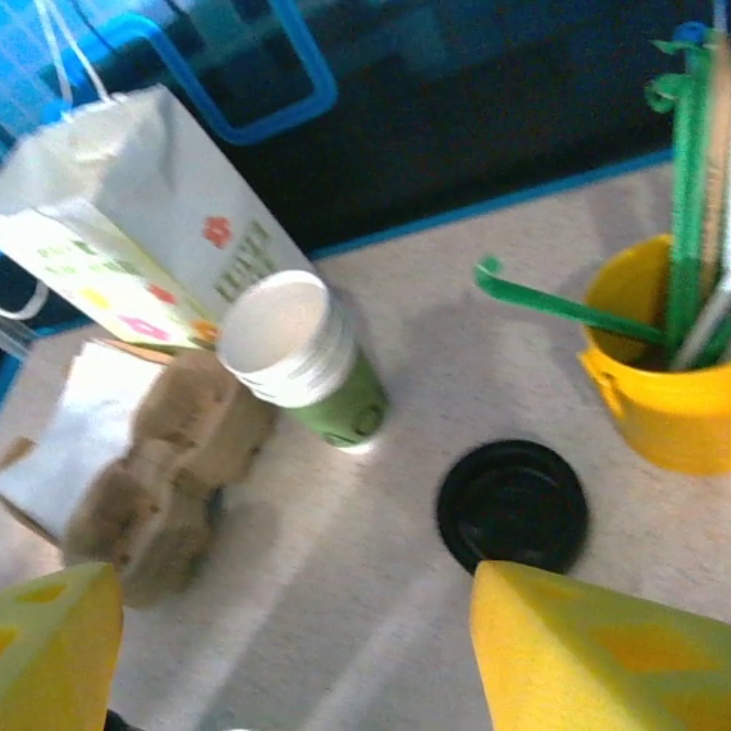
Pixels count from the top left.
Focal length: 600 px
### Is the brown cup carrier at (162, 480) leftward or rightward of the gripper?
left

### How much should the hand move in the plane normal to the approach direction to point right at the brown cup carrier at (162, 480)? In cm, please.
left by 10.2, then down by 21.9

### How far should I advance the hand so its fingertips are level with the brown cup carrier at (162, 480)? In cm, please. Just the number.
32.3

